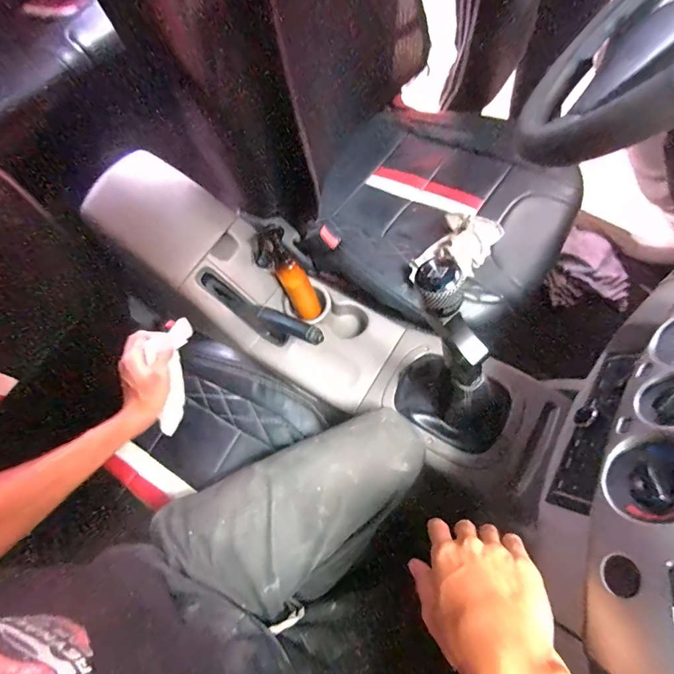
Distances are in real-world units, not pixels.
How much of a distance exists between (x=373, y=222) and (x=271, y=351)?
0.330 metres

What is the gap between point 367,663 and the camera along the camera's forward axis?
1.586ft

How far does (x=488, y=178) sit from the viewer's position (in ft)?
2.460

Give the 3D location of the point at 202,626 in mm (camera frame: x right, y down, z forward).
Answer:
(-147, 316, 411)

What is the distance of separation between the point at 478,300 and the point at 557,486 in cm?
36.6

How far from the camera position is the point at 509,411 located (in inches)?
22.78

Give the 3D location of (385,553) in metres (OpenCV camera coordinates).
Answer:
(0.076, 0.338, 0.588)

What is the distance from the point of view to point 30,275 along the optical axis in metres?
0.550

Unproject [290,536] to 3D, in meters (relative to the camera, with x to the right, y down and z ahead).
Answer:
(-0.060, 0.254, 0.479)

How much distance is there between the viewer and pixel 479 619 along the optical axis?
25.2 centimetres

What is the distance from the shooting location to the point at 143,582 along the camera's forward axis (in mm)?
423

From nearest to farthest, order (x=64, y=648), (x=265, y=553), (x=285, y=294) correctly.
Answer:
(x=64, y=648) → (x=265, y=553) → (x=285, y=294)

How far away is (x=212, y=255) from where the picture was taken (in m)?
0.658

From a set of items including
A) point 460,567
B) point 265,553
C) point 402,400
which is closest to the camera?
point 460,567

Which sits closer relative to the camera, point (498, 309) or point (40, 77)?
point (498, 309)

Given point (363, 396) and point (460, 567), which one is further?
point (363, 396)

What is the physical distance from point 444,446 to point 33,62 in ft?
3.389

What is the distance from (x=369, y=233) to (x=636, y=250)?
707 mm

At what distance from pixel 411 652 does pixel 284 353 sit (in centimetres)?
48.0

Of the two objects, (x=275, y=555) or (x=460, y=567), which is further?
(x=275, y=555)

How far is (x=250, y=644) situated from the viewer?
0.422 metres

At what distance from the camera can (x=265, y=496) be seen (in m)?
0.481

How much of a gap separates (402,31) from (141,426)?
2.713ft
